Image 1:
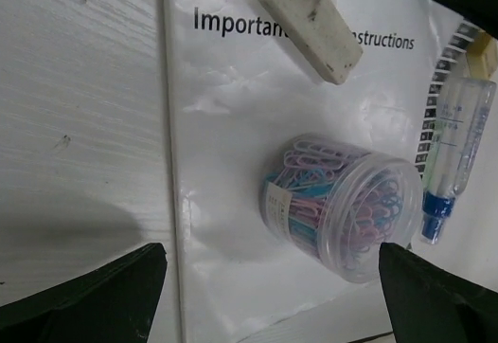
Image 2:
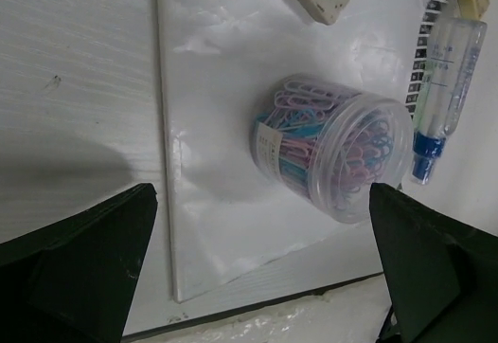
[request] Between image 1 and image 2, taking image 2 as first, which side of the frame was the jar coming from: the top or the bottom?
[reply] The top
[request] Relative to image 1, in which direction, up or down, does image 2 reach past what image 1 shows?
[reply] Down
